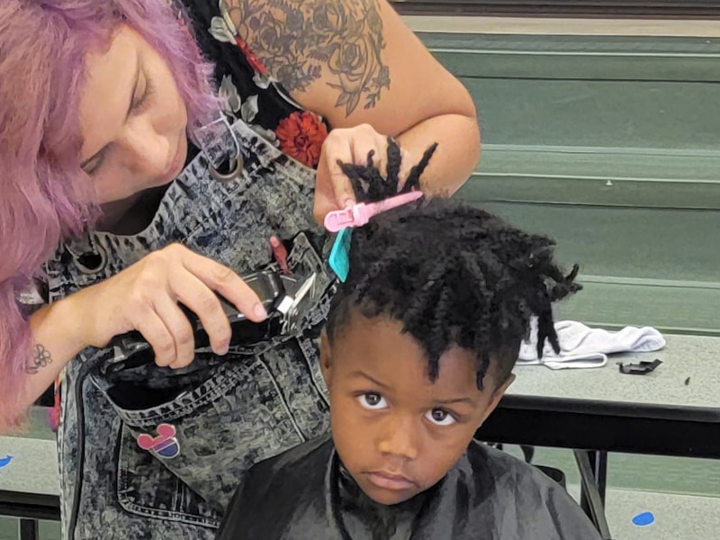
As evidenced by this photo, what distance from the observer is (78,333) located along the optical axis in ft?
2.92

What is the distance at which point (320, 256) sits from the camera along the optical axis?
1063 mm

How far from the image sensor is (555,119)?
302 cm

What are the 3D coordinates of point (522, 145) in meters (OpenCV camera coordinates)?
(0.37, -0.28, 3.05)

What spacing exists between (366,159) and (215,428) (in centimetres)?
30

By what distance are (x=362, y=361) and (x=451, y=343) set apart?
6 centimetres

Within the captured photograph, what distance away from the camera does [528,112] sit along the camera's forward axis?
302 centimetres

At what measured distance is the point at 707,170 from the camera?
2867mm

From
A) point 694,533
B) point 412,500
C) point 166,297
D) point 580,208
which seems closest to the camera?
point 166,297

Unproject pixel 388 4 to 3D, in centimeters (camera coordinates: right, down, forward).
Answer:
(2, -23, 114)

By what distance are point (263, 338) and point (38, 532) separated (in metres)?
1.31

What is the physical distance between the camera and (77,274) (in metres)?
1.03

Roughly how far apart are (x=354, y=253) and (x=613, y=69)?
2.15 meters

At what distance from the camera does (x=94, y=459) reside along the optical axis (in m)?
1.12

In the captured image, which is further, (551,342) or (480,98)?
(480,98)

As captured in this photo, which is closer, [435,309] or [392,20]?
[435,309]

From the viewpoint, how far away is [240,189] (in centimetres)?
105

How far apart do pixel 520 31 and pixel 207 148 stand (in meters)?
2.08

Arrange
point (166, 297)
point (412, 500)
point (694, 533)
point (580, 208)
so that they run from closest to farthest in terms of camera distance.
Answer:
point (166, 297), point (412, 500), point (694, 533), point (580, 208)

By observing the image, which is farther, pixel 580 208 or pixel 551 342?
pixel 580 208

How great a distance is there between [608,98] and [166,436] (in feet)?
6.86

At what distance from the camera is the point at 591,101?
299cm

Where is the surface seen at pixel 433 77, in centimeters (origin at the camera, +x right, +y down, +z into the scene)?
(6, -16, 112)
